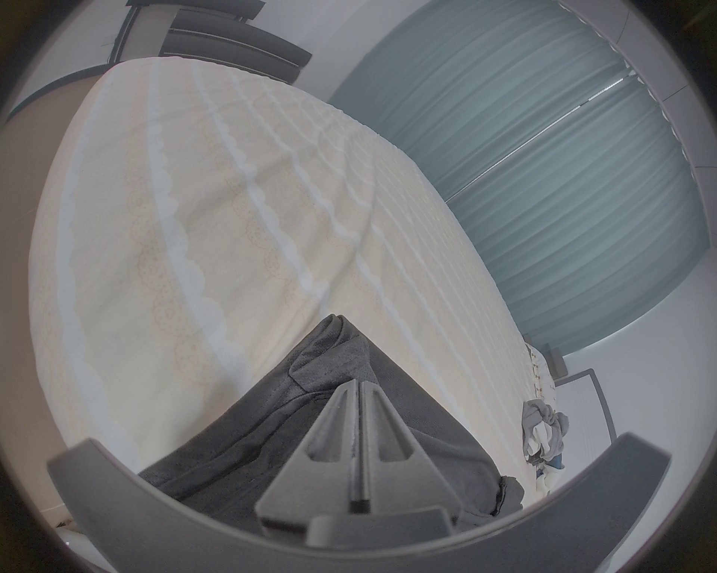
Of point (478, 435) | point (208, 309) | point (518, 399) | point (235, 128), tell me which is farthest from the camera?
point (518, 399)

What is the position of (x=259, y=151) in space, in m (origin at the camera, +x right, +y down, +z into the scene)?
(-0.110, -0.151, 0.175)

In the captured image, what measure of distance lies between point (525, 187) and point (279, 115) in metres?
1.59

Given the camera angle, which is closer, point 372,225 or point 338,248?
point 338,248

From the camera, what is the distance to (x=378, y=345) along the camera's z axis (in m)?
0.17

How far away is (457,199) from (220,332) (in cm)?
165.9

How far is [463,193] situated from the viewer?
1.29 metres

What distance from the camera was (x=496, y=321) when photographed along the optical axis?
58.4 cm

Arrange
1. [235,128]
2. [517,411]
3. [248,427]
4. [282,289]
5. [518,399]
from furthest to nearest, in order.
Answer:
[518,399]
[517,411]
[235,128]
[282,289]
[248,427]

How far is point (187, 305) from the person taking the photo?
0.09 metres

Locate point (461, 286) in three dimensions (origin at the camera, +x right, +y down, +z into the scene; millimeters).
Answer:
(252, -1, 438)

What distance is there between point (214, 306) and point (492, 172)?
67.02 inches

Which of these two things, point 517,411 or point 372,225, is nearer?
point 372,225

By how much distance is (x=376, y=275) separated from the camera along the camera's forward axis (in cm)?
21.7

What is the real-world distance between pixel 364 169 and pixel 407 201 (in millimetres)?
150

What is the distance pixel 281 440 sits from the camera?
7.7 centimetres

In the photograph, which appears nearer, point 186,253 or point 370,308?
point 186,253

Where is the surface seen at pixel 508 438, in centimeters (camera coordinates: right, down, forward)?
(33.4, 33.6, 29.1)

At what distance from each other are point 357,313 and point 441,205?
3.087ft

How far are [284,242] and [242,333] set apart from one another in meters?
0.08

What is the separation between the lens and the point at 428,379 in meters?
0.20

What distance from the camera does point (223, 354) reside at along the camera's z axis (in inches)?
3.52

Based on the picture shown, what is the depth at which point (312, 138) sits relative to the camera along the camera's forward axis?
280 millimetres
